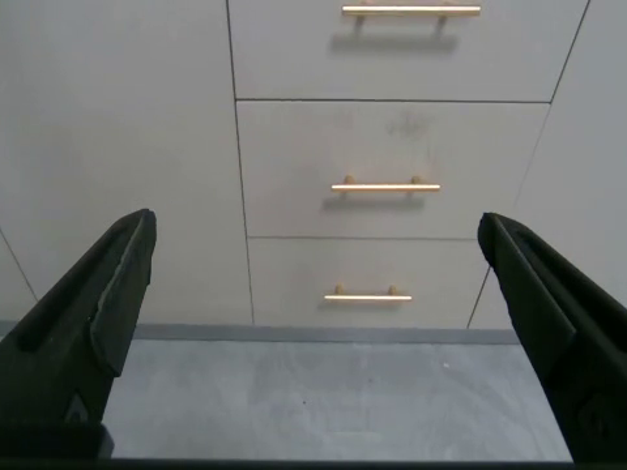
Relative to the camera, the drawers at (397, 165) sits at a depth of 23.8in.
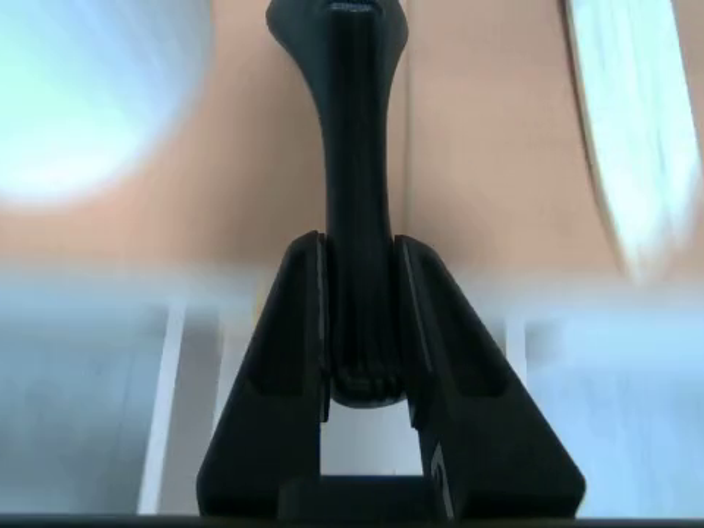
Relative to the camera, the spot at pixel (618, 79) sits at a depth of 8.2in.
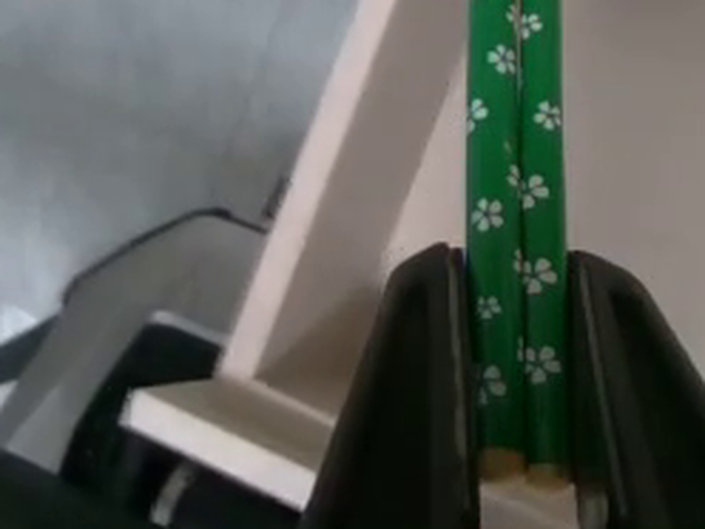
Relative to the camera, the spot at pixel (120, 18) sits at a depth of 41.4in.
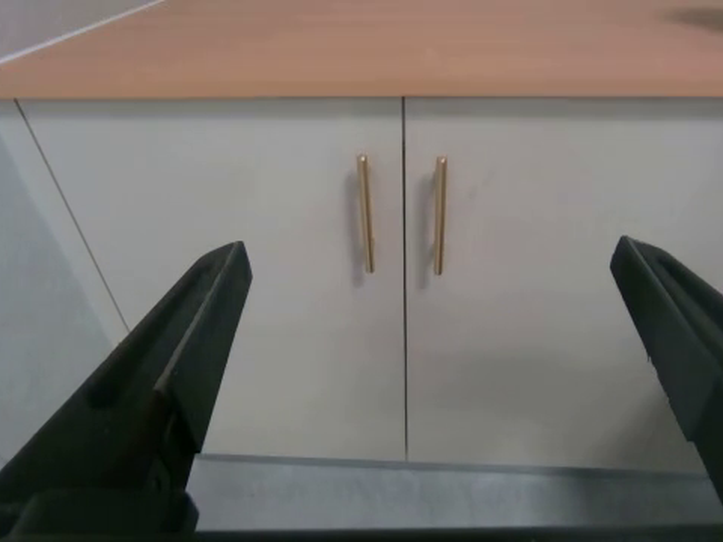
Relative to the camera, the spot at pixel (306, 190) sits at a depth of 20.7in.
